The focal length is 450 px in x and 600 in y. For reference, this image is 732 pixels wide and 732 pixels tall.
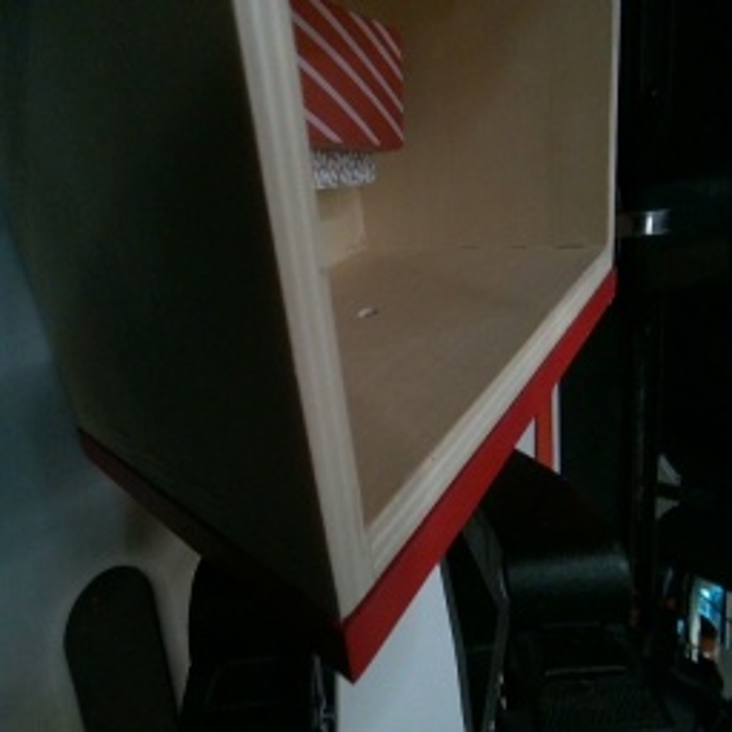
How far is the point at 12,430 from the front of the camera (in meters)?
0.079

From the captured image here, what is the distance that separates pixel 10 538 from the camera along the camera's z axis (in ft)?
0.264

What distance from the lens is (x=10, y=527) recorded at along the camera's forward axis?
8.0 cm

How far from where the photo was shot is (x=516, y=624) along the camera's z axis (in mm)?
71

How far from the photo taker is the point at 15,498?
0.264 ft

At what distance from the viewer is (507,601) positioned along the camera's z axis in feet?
0.230
